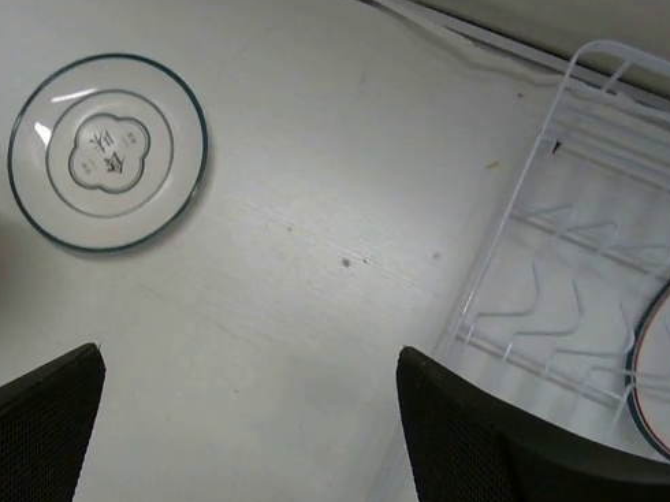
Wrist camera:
Distance of the dish rack from the lens?
Answer:
43.0 centimeters
Quick check: how far is the plate at (110, 140) from the dish rack at (605, 220)?
Answer:
42.4 centimeters
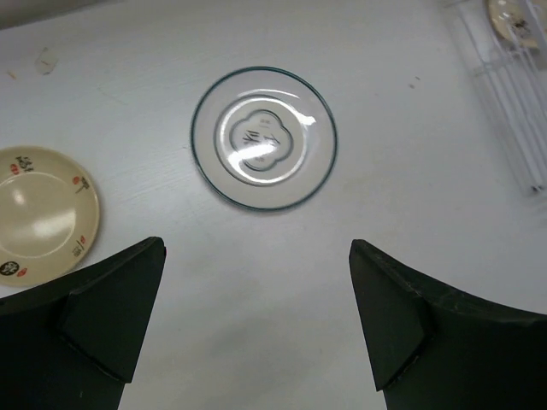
Distance of the white plate at (265, 143) from the lens?
Answer:
42.2 centimeters
Quick check: how far is the white plate at (265, 143) from the cream plate at (48, 196)?
Answer:
25.9 centimeters
